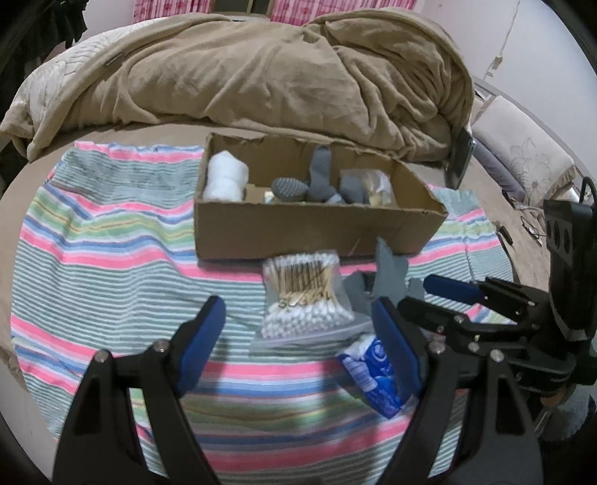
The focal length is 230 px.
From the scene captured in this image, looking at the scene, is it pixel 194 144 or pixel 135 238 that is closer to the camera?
pixel 135 238

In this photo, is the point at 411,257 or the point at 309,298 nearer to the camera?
the point at 309,298

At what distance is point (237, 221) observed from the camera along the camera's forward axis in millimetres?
155

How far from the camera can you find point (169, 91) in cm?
31.0

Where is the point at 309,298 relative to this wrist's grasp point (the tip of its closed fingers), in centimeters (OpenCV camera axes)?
(0.9, 0.5, 2.7)

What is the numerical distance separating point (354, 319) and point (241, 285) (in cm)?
9.7

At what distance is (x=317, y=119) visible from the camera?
16.30 inches

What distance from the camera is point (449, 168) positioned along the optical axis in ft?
1.949

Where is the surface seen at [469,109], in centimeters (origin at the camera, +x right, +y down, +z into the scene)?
(48.9, -37.2, 42.6)

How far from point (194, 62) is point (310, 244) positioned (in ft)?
1.331

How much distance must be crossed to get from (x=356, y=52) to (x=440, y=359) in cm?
58.8

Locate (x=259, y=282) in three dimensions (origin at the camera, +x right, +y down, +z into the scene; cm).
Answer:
(-3.3, 3.6, 19.7)

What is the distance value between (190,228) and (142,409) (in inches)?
6.81

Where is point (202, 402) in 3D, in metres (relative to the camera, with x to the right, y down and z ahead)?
(-0.064, 0.110, 0.118)

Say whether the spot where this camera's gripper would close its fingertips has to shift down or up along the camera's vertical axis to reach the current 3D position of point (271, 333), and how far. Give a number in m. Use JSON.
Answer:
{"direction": "down", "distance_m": 0.031}

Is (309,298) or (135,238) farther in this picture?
(135,238)

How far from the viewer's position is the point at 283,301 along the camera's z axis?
0.158 m

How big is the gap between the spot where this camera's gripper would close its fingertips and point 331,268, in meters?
0.059

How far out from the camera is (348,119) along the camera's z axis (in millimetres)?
412

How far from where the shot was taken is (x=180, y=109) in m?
0.353

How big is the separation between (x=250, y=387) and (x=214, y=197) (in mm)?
149

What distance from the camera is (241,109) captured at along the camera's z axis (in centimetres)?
37.4

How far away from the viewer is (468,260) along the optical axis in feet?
0.973

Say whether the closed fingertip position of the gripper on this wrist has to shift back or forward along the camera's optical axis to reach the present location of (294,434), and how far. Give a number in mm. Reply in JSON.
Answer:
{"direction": "back", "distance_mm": 19}

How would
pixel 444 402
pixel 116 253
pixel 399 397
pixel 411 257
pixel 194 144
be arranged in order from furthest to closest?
pixel 194 144, pixel 411 257, pixel 116 253, pixel 399 397, pixel 444 402

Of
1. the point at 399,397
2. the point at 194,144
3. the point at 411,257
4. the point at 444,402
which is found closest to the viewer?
the point at 444,402

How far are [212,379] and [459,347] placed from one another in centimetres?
16.0
